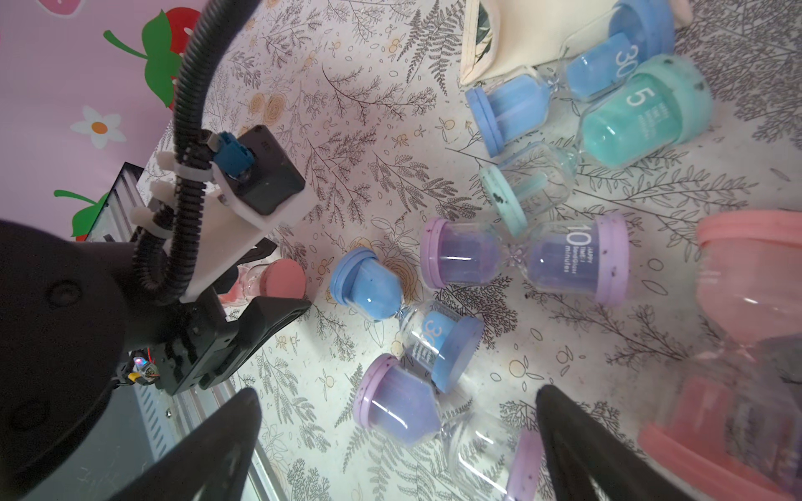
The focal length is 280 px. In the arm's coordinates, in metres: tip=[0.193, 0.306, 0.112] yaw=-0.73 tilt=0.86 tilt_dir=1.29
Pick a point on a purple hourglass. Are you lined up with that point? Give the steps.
Purple hourglass: at (399, 417)
Where the gripper would land if lowered vertically: (455, 378)
Error right in the image ≈ -0.033 m
Error up in the image ≈ -0.022 m
Image right, in the arm's axes = (cos(yaw), sin(yaw)) = (cos(-0.73), sin(-0.73)) = (0.745, -0.667)
Image up, in the arm's axes = (-sin(yaw), cos(yaw)) = (0.667, 0.745)
Move = error right × image right + error up × image up = -0.033 × (0.745, -0.667) + (-0.022) × (0.667, 0.745) = (-0.039, 0.006) m
Target = tip + move = (0.193, 0.306) + (-0.039, 0.006) = (0.154, 0.312) m
Distance to move = √((-0.039)² + 0.006²) = 0.039 m
Lined up (within 0.02 m)? 0.039 ≥ 0.02, so no
